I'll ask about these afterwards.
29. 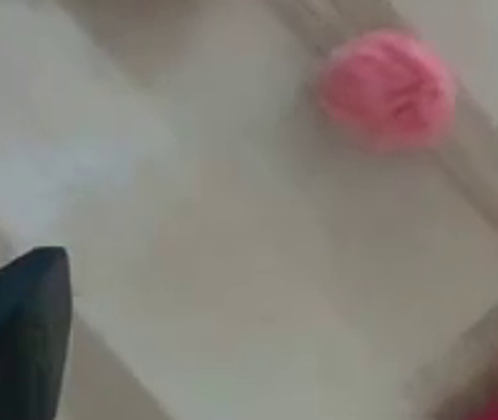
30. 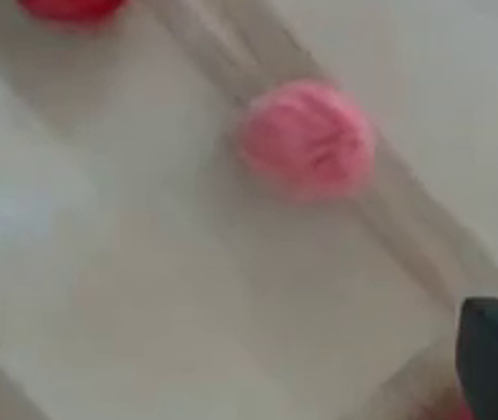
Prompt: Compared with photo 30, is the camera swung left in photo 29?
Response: Yes

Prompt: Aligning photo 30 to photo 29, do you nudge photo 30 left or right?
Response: Right

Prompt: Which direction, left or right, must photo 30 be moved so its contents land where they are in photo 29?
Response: Right

